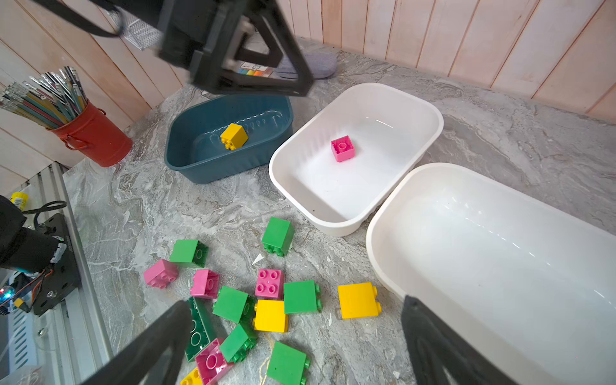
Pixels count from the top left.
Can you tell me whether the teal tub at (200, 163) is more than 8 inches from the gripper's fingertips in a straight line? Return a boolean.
true
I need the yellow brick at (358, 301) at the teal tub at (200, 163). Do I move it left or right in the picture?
left
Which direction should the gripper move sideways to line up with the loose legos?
right
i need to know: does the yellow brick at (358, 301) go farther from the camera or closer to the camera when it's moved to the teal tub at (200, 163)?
farther
